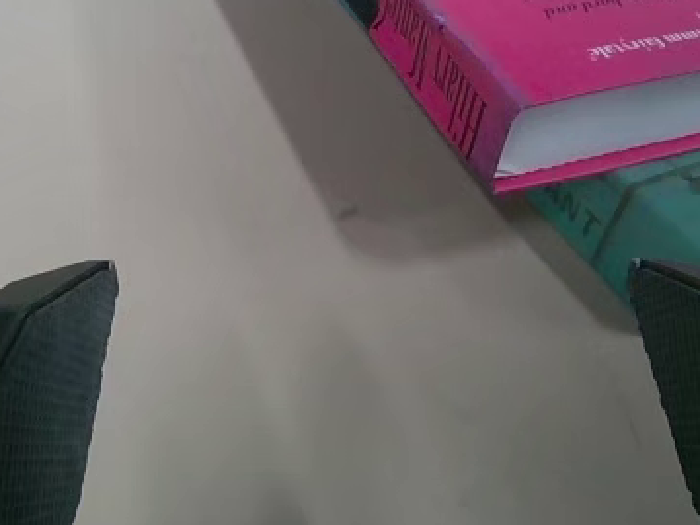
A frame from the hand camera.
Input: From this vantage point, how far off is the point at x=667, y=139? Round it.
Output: ~21 centimetres
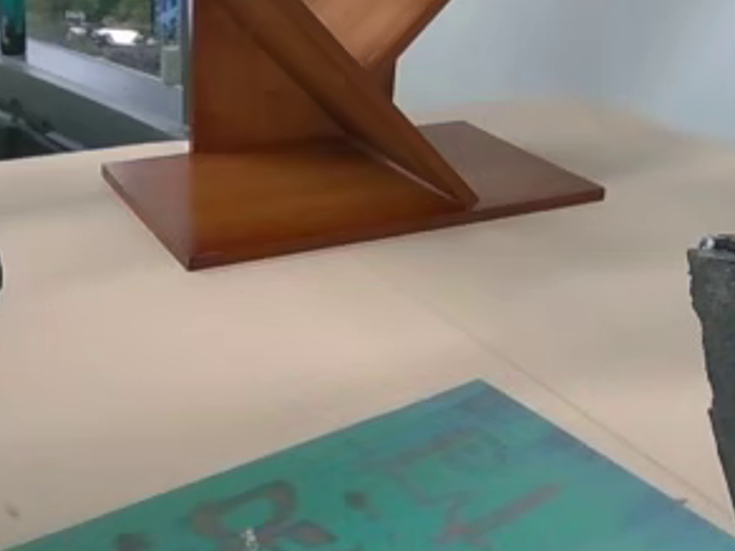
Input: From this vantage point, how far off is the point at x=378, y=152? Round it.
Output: ~71 centimetres
